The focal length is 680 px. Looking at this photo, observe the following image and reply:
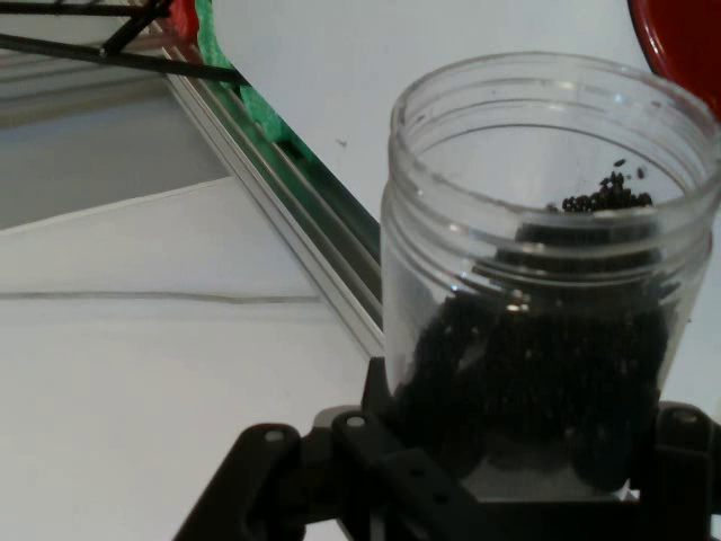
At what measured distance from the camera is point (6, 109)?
98.2 cm

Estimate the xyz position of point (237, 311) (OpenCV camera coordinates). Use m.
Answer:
(-0.140, 0.047, 0.772)

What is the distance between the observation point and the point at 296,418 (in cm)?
67.7

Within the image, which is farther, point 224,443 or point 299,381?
point 299,381

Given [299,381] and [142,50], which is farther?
[142,50]

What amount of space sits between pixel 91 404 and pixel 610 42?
1.836ft

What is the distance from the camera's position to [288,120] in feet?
2.225

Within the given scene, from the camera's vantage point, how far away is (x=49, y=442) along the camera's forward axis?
2.064 ft

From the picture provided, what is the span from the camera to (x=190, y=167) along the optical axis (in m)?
0.956

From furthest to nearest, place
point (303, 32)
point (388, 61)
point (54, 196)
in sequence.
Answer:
point (54, 196) → point (303, 32) → point (388, 61)

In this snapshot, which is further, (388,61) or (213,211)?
(213,211)

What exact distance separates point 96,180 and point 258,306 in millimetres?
307

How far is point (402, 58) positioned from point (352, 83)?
8.1 cm

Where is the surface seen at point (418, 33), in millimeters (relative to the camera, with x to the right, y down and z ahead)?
(38, -158, 456)

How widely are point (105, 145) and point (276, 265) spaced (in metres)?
0.335

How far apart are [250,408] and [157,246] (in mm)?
264

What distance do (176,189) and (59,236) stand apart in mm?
162

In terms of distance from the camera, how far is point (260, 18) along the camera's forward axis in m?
0.668

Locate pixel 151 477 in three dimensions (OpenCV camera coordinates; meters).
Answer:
(-0.188, 0.186, 0.616)

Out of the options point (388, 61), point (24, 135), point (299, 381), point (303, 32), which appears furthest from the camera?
point (24, 135)

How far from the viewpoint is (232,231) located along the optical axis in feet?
2.845

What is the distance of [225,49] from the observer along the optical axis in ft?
2.535

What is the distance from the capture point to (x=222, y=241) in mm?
851
